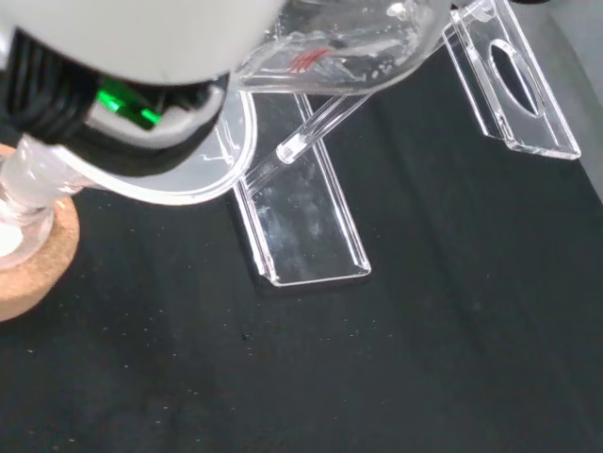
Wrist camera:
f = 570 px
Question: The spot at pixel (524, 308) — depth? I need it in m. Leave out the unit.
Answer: 0.536

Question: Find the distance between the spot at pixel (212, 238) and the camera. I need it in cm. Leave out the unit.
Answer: 35.1

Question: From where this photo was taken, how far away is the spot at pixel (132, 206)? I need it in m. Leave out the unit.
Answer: 0.326

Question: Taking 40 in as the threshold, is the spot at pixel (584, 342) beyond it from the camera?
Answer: no

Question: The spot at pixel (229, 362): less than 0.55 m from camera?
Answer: yes

